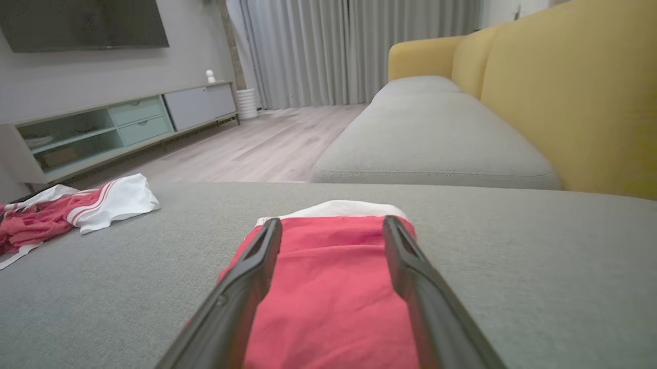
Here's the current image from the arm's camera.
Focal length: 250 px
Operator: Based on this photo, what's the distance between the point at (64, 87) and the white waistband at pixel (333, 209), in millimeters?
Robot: 2544 mm
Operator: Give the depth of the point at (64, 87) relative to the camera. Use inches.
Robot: 67.2 in
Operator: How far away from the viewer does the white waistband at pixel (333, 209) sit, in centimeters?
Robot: 24.7 cm
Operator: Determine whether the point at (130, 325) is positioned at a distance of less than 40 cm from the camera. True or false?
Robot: True
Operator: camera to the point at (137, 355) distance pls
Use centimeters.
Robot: 19.5 cm
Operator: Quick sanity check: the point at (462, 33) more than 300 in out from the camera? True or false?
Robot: False
